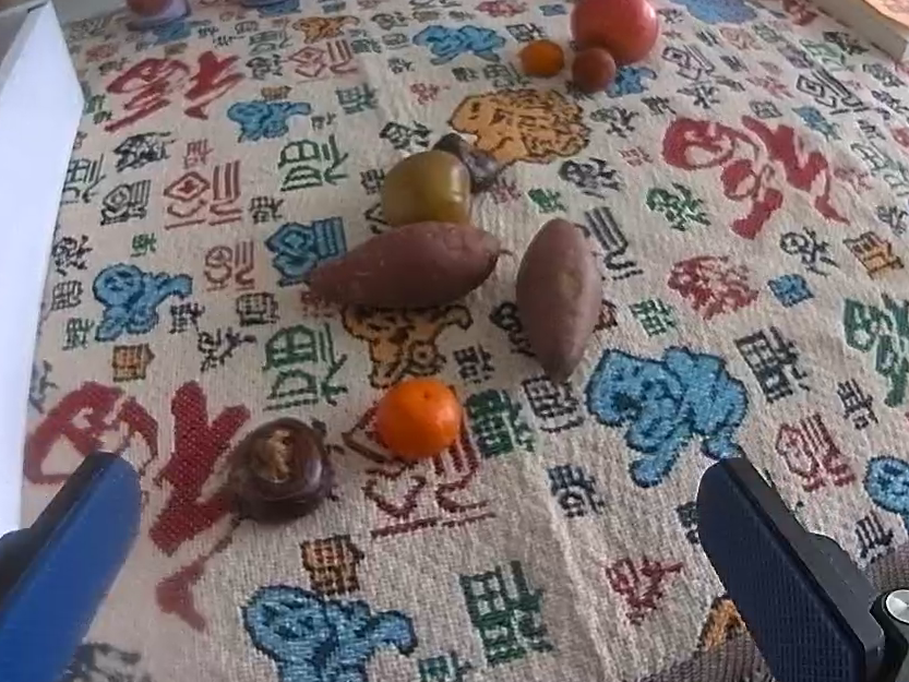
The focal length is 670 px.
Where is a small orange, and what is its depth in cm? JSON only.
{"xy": [418, 417], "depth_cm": 25.8}
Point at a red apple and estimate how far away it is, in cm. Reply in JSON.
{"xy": [614, 19], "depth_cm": 45.2}
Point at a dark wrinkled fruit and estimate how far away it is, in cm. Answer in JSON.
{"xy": [284, 471], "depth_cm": 24.5}
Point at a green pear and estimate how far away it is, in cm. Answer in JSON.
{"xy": [426, 188], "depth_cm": 33.0}
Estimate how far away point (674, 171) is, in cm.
39.1
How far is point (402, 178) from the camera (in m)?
0.34
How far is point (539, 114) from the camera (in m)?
0.44
